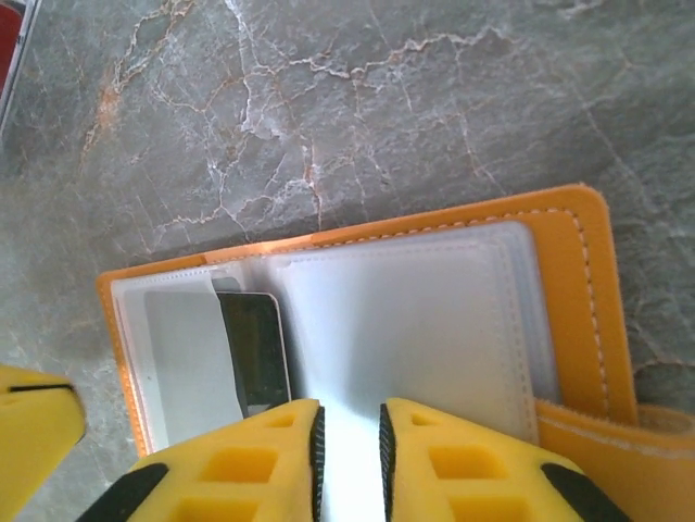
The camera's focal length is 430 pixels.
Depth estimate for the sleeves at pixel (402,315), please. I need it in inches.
3.5 inches.
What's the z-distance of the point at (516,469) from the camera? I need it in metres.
Its depth is about 0.062 metres.
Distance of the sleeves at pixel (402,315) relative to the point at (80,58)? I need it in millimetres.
140 millimetres
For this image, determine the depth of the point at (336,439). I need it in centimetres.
The point at (336,439) sits about 10.4 centimetres away.
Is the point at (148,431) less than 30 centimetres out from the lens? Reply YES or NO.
YES
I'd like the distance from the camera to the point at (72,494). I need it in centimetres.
It's about 21.4 centimetres away.
